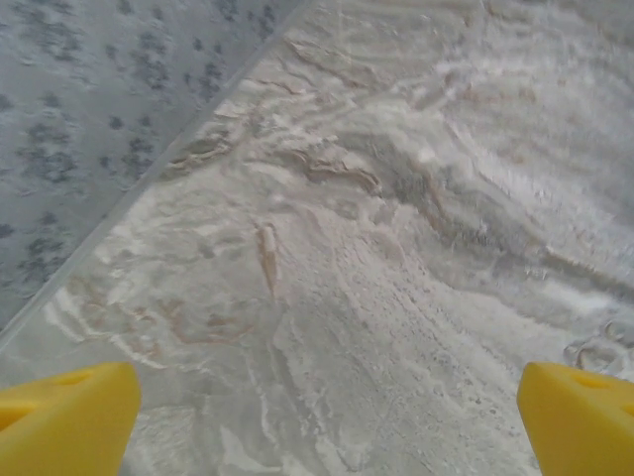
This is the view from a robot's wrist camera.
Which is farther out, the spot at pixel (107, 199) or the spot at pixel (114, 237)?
spot at pixel (107, 199)

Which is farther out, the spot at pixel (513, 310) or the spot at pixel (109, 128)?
spot at pixel (109, 128)

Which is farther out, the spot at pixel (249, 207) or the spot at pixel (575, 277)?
spot at pixel (249, 207)

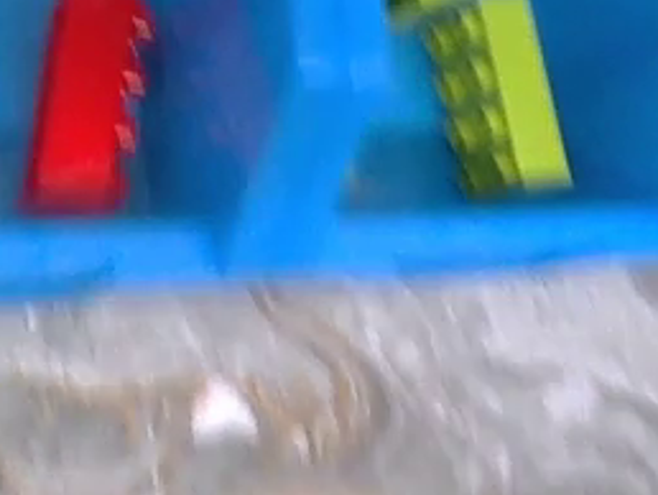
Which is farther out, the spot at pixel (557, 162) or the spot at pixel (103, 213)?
spot at pixel (557, 162)

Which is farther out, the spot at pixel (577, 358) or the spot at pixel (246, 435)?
spot at pixel (577, 358)

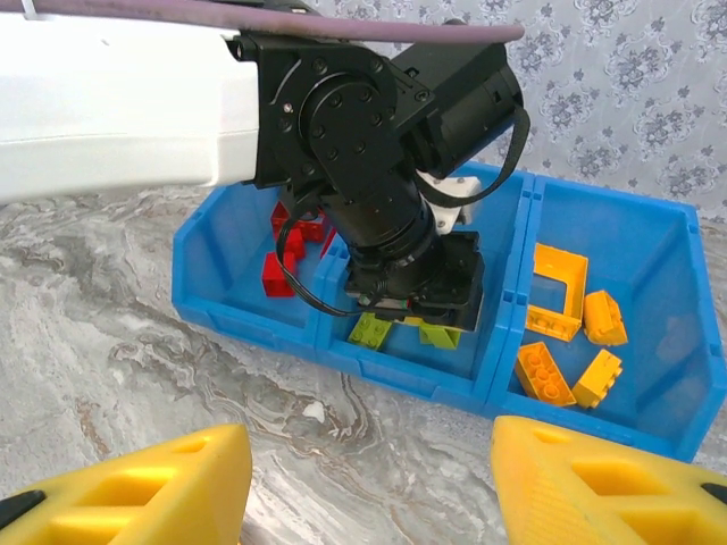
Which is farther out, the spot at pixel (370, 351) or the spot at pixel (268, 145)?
spot at pixel (370, 351)

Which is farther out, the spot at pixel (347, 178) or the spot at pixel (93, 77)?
spot at pixel (347, 178)

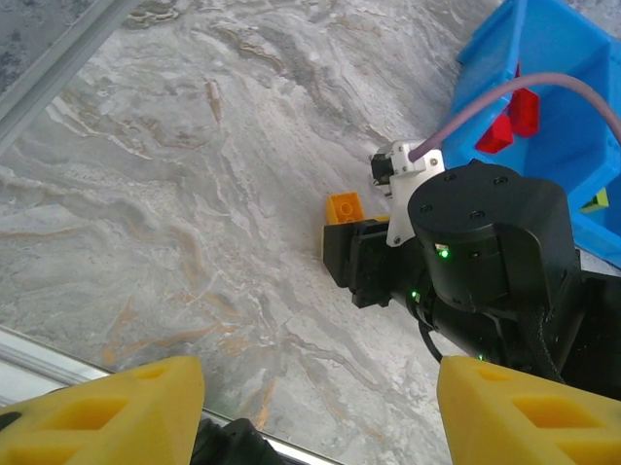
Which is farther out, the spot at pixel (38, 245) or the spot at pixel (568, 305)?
spot at pixel (38, 245)

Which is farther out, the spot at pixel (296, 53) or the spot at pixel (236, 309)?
spot at pixel (296, 53)

